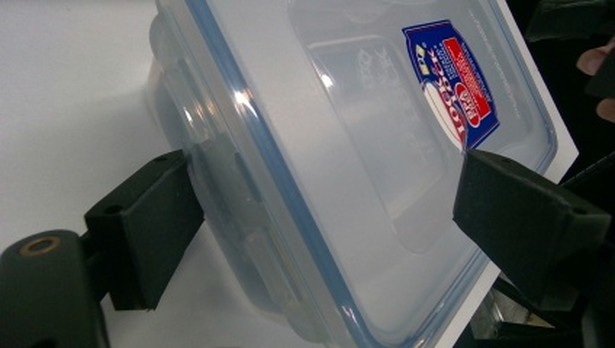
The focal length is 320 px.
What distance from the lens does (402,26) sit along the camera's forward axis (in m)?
0.112

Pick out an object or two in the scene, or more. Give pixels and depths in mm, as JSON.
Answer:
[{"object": "lid", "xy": [347, 123], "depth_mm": 84}]

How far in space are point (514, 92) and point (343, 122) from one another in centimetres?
12.8

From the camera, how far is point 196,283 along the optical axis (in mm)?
117

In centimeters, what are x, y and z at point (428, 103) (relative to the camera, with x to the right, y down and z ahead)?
(4.2, -2.4, 10.8)

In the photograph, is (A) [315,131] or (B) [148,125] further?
(B) [148,125]

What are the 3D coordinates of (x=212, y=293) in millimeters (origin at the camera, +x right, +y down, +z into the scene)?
(-36, 46, 120)

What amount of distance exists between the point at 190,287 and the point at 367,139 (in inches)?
3.30

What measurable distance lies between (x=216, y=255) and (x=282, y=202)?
7.3 cm

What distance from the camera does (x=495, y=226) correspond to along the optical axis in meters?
0.078

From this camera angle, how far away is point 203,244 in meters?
0.122

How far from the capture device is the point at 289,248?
0.215ft

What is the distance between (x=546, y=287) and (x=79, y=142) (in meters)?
0.139

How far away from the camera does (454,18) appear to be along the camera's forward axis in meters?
0.142

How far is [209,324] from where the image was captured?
4.58 inches

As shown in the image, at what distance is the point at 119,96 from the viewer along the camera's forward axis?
11.8 centimetres

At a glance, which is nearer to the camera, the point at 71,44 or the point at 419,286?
the point at 419,286

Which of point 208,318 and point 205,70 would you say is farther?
point 208,318
